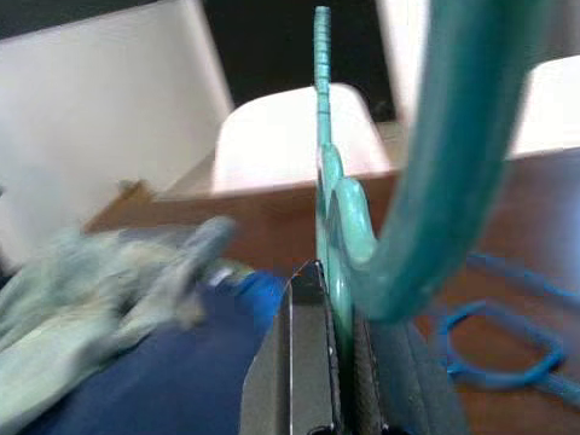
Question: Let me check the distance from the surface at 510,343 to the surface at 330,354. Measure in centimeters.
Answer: approx 28.4 centimeters

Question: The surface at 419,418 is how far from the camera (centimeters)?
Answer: It's about 6.7 centimeters away.

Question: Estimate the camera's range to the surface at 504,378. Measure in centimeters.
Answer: 29.3 centimeters, roughly.

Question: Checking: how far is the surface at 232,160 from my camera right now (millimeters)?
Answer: Roughly 841 millimeters.

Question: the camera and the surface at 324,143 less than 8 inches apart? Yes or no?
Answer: Yes.

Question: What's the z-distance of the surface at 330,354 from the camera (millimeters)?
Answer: It's 75 millimeters away.

